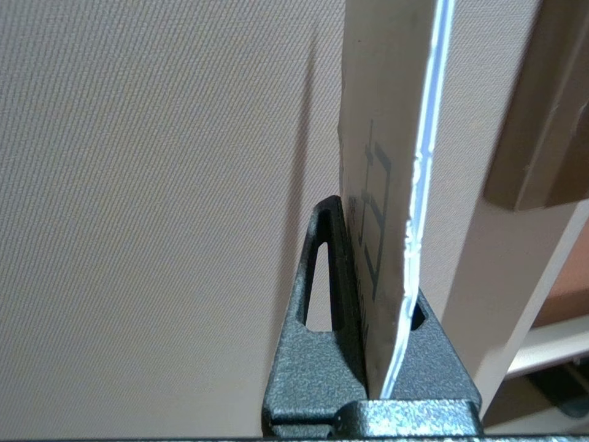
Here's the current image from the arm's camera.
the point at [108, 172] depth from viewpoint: 158 millimetres
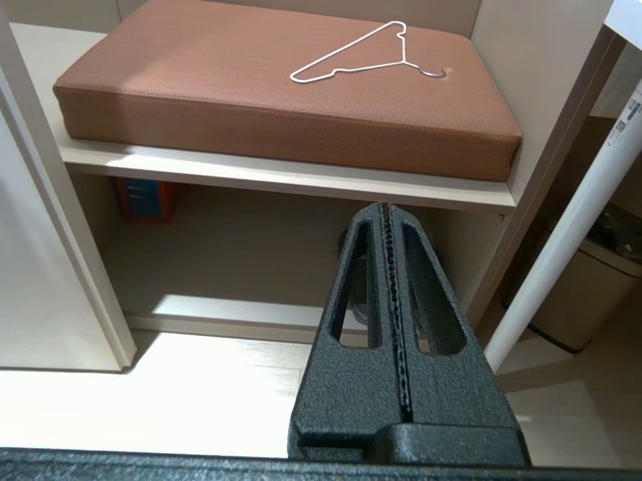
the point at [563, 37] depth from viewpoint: 528 millimetres
